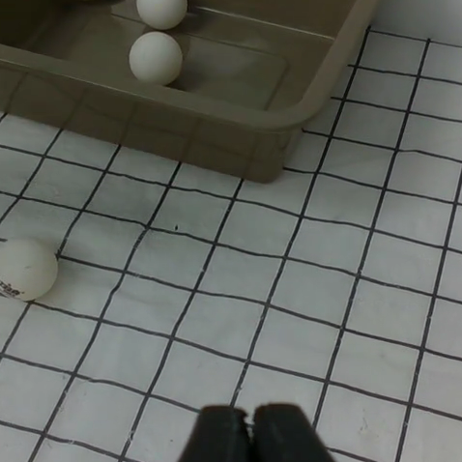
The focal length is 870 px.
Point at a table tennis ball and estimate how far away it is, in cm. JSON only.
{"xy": [22, 263], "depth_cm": 52.7}
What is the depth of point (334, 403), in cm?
49.6
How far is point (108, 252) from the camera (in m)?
0.57
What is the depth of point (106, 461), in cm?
47.9
